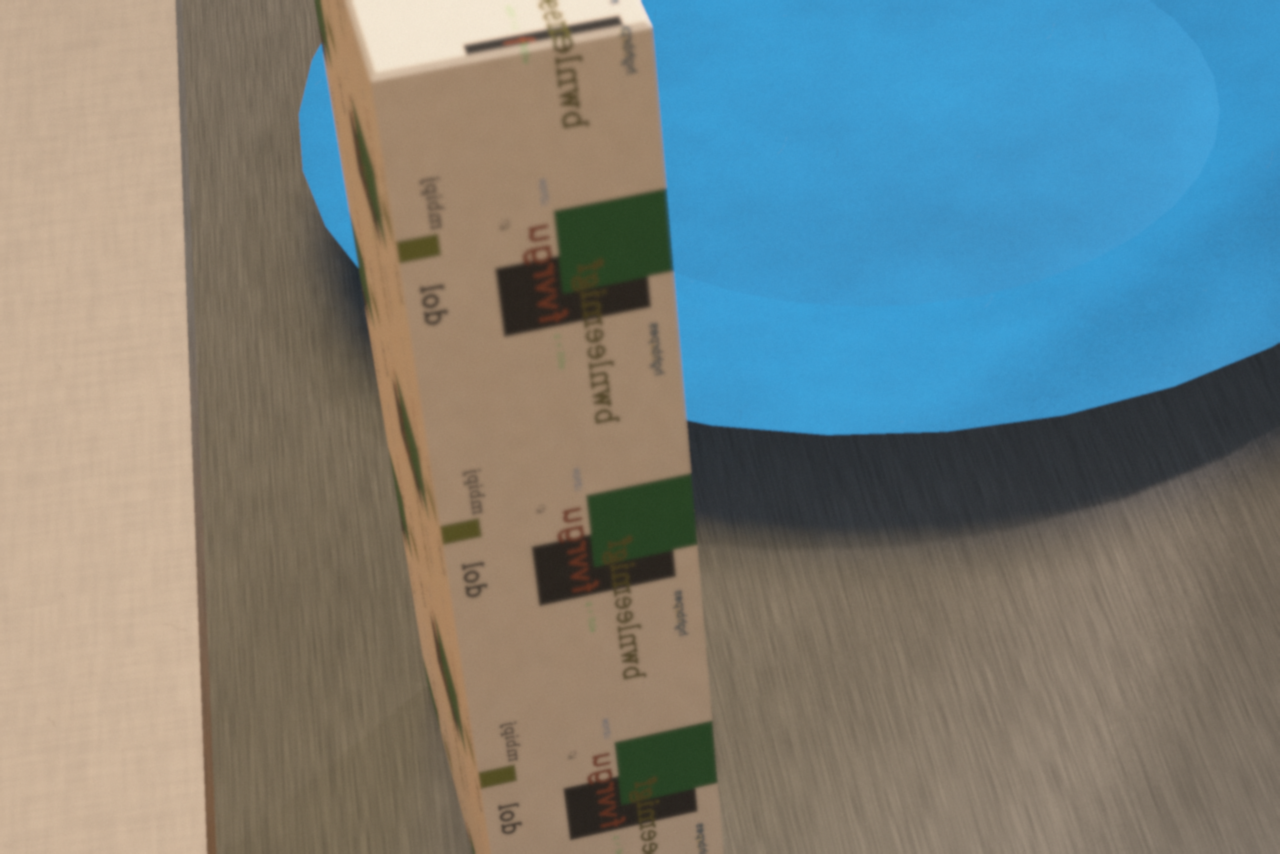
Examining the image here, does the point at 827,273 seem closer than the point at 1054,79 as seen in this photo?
Yes

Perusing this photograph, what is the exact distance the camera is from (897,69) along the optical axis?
0.72 meters

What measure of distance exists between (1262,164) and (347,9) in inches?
12.30

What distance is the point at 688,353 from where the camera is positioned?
2.056ft

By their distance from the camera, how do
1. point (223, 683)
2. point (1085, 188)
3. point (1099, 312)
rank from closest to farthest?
1. point (223, 683)
2. point (1099, 312)
3. point (1085, 188)

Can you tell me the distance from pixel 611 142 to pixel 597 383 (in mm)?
40

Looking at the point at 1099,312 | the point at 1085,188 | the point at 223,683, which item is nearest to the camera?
the point at 223,683

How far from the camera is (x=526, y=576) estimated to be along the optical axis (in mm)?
452

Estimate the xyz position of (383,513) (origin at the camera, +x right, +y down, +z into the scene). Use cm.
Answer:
(-5.1, 1.7, 61.3)

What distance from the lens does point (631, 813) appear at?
488mm

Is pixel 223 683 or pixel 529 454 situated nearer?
pixel 529 454

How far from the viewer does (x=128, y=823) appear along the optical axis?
1823mm

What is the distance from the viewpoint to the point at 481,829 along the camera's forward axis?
0.50 meters

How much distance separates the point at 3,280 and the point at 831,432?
5.728ft

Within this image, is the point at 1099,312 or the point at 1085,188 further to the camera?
the point at 1085,188

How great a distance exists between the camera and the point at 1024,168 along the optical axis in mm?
682

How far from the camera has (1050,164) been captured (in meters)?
0.68

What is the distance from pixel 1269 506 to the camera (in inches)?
23.41

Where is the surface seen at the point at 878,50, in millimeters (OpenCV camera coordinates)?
(56, -89, 725)

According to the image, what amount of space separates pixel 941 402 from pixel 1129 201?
0.300 ft

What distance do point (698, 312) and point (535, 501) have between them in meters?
0.20

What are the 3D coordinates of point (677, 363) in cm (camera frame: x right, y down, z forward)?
(0.5, -0.9, 43.5)

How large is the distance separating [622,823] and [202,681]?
124mm
